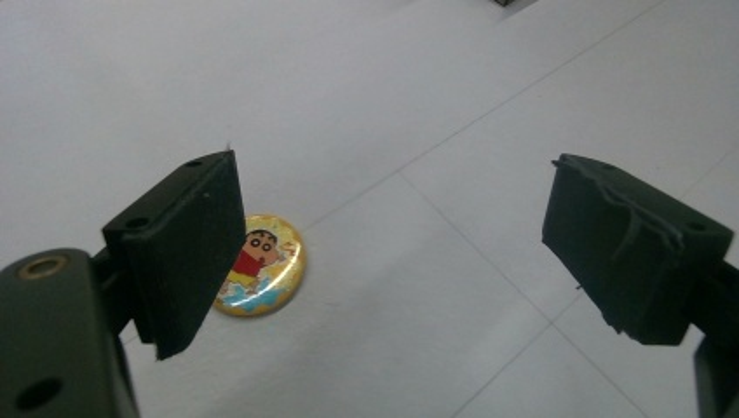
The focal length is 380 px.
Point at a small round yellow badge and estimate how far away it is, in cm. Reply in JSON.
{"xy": [260, 286], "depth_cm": 14.7}
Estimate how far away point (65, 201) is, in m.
0.18
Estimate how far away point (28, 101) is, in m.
0.22
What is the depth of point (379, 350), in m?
0.14
